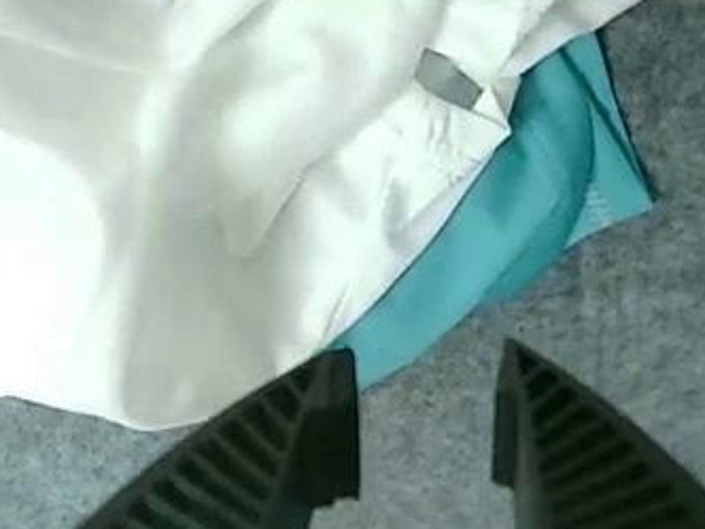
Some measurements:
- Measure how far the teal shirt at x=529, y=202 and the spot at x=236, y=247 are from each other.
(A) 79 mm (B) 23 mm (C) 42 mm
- A
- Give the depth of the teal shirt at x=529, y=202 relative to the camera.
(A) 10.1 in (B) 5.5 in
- A
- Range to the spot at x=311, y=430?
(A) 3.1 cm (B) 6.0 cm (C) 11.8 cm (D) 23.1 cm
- C
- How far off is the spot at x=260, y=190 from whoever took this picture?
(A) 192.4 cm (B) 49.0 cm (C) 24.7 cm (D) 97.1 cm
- C
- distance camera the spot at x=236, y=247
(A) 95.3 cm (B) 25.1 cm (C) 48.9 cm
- B
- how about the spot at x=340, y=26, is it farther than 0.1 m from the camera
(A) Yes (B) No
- A
